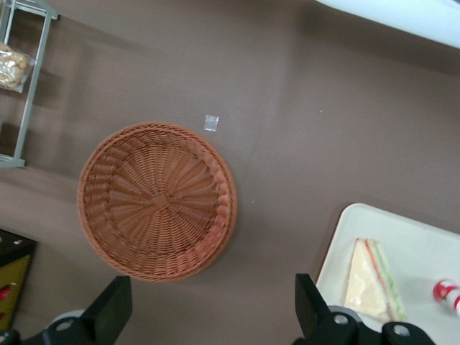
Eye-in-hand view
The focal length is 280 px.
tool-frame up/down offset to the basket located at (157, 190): down 3.9 centimetres
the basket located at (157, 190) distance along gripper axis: 38.4 centimetres
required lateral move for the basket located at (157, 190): left
